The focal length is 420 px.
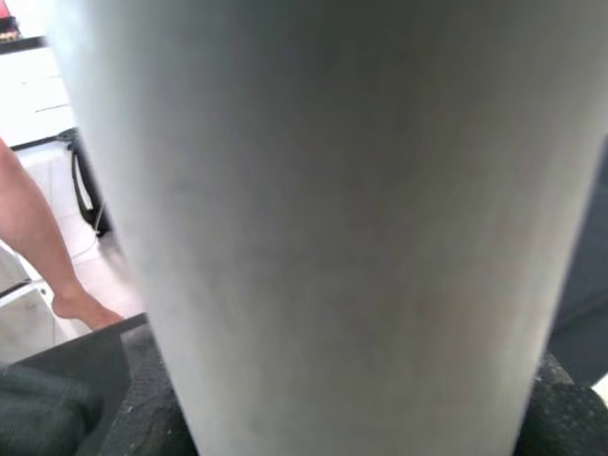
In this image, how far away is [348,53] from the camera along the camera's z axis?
0.04m

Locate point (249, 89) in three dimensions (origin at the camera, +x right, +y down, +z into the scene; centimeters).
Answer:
(-0.5, -1.2, 3.8)

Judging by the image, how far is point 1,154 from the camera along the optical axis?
0.85m

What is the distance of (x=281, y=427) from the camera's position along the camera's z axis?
0.06 m

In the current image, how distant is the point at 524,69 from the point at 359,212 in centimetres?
1.9

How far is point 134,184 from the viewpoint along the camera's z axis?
0.04 metres

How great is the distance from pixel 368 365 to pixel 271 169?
1.03 inches

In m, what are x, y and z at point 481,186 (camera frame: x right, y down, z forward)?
(0.017, -0.004, 0.041)

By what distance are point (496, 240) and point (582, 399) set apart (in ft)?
0.12

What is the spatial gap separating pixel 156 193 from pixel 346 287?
22 mm

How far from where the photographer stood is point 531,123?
0.04 m

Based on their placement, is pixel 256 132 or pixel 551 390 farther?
pixel 551 390

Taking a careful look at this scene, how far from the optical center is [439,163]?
40 mm

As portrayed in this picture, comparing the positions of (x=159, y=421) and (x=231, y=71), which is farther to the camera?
(x=159, y=421)

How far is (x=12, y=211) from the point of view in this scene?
34.22 inches

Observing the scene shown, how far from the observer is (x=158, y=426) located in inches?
2.37

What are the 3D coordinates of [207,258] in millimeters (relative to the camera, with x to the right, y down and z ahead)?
(-10, 3, 45)

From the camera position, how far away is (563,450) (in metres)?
0.06
